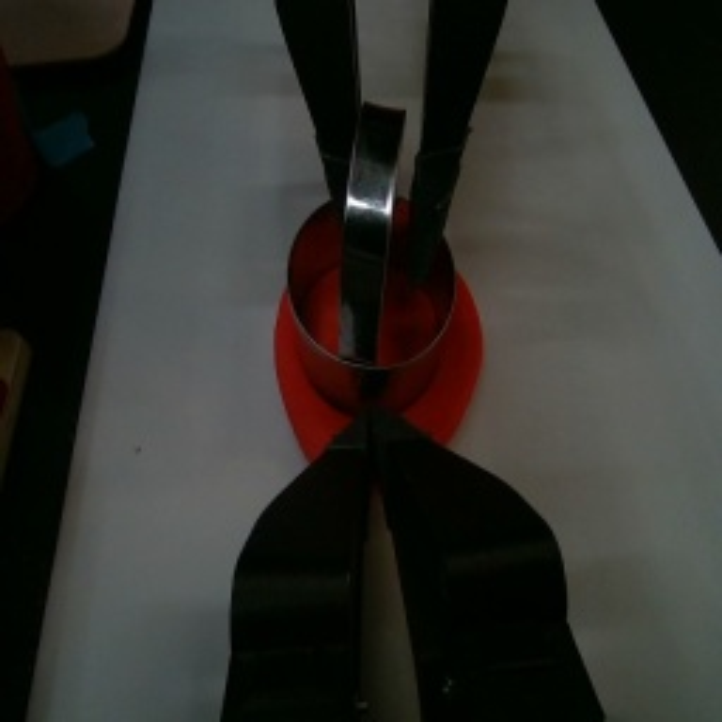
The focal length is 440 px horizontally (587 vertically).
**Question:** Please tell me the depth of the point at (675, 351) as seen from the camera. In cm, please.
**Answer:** 16.9 cm

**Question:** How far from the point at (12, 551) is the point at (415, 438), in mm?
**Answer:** 126 mm

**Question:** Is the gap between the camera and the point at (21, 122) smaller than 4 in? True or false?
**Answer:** False

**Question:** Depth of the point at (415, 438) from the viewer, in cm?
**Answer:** 11.9 cm

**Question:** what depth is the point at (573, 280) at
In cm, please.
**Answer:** 18.0 cm

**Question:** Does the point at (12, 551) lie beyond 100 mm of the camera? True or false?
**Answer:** True

